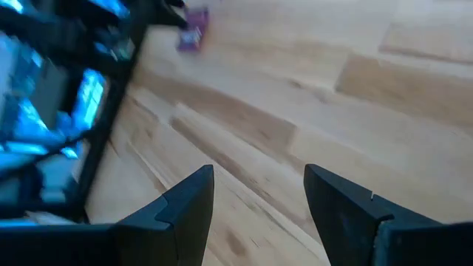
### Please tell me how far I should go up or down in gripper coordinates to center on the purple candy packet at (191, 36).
up 2.7 in

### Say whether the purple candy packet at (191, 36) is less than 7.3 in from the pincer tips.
nope

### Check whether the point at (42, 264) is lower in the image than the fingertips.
yep

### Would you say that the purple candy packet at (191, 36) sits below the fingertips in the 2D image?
nope

